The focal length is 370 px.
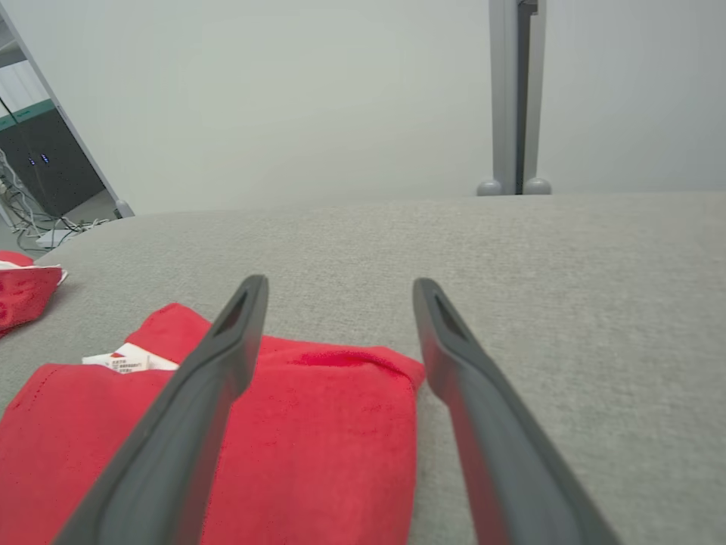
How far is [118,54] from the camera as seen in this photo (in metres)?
0.695

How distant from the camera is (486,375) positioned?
75 mm

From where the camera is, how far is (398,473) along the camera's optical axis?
134 mm

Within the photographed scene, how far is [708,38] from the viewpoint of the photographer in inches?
16.59

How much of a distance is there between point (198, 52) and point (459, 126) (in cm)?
48.3

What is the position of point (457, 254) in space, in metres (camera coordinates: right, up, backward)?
(0.068, 0.013, -0.269)

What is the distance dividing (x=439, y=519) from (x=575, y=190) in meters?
0.583

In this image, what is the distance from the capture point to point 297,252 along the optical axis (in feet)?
1.049

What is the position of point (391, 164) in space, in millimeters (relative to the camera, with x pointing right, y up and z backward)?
(50, 193, -662)

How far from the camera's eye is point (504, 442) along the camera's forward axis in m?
0.064

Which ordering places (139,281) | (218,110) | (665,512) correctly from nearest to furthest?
1. (665,512)
2. (139,281)
3. (218,110)

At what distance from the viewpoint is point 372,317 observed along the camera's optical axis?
23.1 centimetres

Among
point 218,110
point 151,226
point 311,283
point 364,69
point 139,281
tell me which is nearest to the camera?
point 311,283

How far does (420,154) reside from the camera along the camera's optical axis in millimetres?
632

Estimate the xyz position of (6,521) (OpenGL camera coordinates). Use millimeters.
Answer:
(-150, -105, -141)

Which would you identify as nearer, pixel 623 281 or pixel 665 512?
pixel 665 512

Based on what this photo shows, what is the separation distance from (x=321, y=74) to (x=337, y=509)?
0.629 metres

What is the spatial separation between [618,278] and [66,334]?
403 mm

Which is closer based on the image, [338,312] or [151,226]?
[338,312]

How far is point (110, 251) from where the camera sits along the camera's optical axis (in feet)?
1.382

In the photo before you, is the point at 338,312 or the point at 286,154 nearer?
the point at 338,312

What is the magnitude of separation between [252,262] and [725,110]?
600 mm

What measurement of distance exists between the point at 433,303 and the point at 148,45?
833 mm
